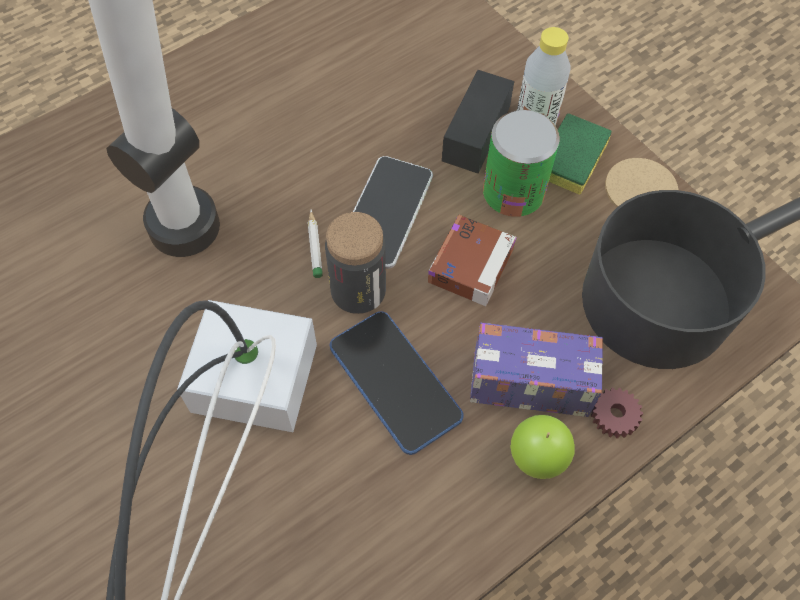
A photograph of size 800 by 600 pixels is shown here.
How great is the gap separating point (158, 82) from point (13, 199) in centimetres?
36.9

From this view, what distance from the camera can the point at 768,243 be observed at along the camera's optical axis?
70.76 inches

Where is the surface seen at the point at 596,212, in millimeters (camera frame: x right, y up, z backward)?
(233, 104, -1011)

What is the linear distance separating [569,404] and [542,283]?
0.524ft

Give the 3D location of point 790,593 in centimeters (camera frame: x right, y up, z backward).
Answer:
(66.8, -50.2, -145.8)

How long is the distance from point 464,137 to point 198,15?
4.401ft

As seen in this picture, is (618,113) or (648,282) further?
(618,113)

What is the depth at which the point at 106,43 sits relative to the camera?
69.1cm

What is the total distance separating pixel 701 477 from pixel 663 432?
0.752 m

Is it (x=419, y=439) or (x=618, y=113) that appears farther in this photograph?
(x=618, y=113)

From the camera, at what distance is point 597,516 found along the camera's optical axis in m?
1.518

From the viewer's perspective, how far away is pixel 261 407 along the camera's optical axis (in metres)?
0.827

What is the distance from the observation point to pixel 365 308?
92.9cm

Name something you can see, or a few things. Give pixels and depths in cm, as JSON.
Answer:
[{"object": "pencil", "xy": [314, 246], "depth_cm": 97.3}, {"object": "pot", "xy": [676, 276], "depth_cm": 96.5}]

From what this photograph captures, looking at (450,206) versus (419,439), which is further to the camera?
(450,206)

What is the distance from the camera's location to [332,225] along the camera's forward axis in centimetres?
85.8

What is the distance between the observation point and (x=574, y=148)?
40.38 inches

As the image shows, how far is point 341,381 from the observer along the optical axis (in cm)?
90.4
